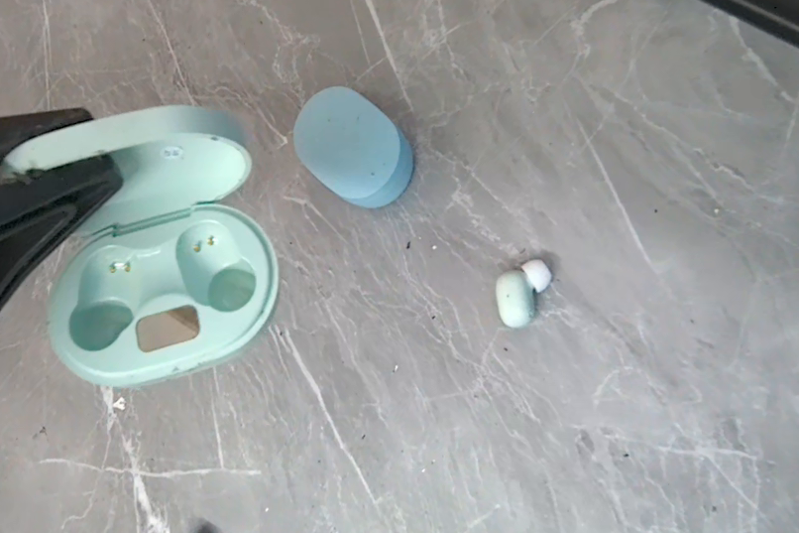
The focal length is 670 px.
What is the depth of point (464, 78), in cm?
31.4
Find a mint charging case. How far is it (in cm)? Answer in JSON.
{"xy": [167, 285], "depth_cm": 17.3}
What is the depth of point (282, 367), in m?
0.31
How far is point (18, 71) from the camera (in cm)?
44.3
